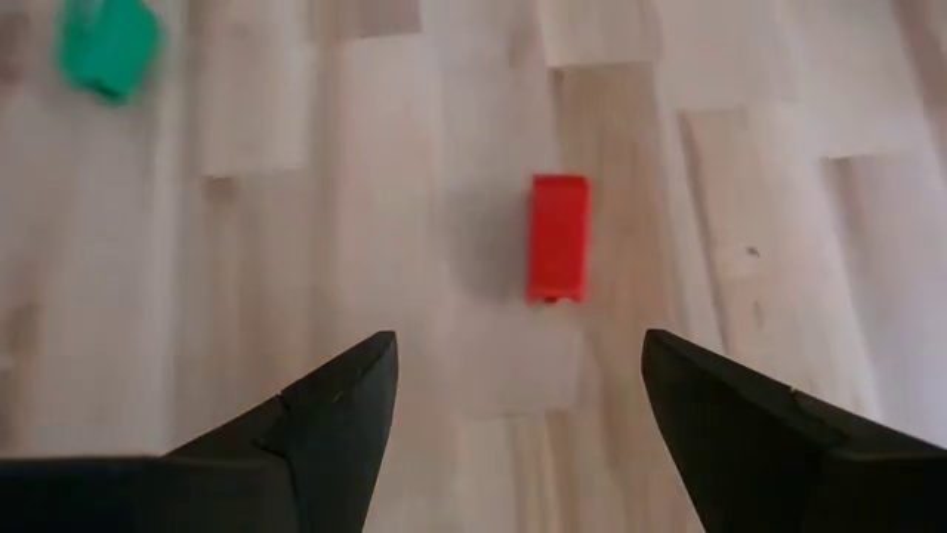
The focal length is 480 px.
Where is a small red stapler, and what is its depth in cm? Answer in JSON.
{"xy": [557, 239], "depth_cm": 14.3}
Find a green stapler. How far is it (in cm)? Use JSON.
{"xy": [107, 45], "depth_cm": 16.0}
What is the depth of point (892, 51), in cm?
17.6
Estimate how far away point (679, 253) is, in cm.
16.0
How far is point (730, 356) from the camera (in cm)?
15.3
